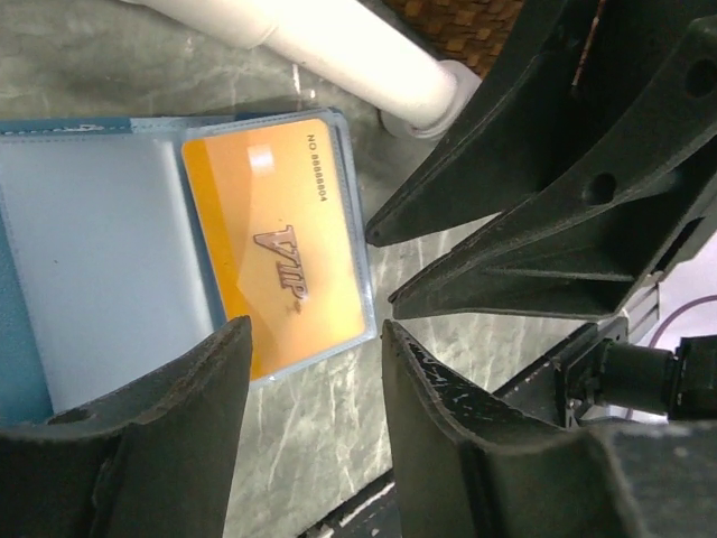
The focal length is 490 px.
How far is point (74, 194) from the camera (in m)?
0.14
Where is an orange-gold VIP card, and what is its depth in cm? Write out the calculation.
Pixel: (269, 167)
Endpoints: (260, 120), (305, 360)
Apparent size = sqrt((305 - 260)^2 + (360 - 120)^2) = 244 px
Actual size: about 8.9 cm
Distance from the camera = focal length * actual size / apparent size = 490 * 8.9 / 244 = 17.9 cm
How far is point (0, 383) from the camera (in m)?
0.13
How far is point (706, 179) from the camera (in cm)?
12.1
